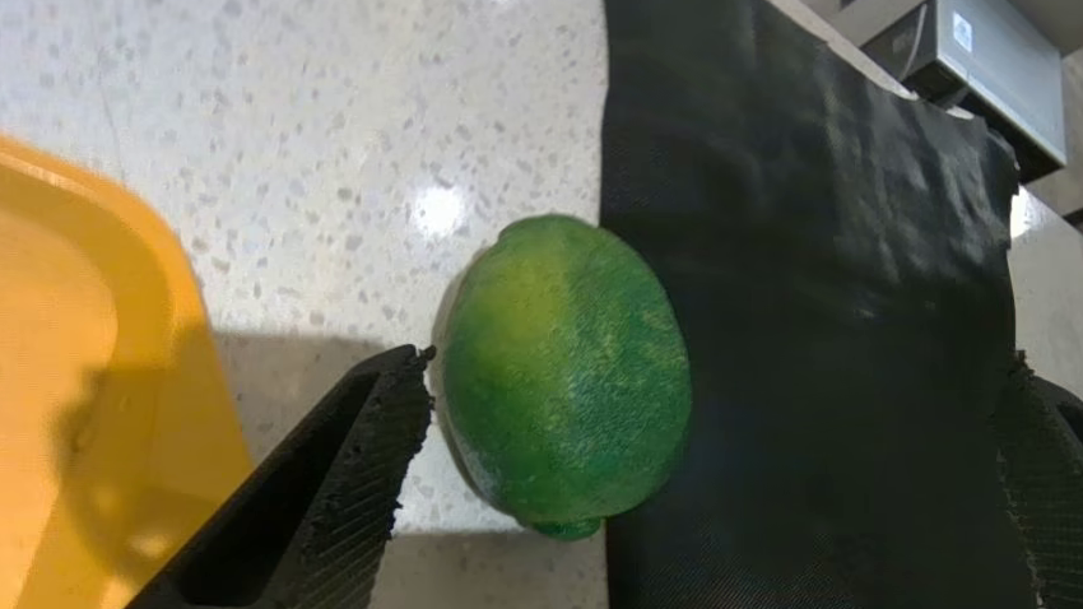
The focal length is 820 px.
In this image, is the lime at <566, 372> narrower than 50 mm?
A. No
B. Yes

A. No

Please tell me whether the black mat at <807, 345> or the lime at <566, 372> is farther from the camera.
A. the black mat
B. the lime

A. the black mat

